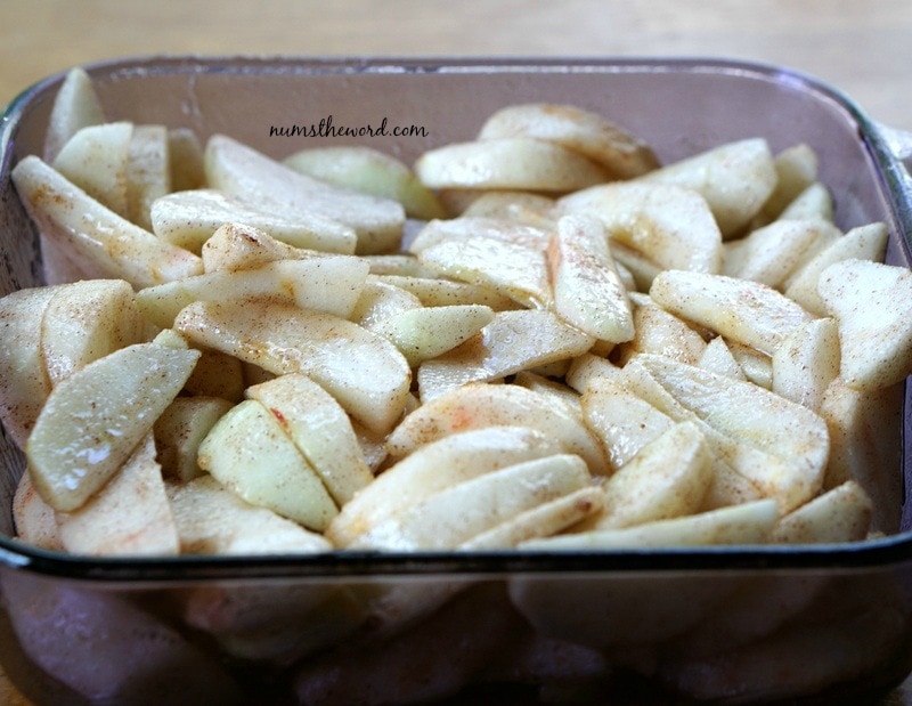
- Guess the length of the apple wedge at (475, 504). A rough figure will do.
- The actual length of the apple wedge at (475, 504) is close to 6 cm.
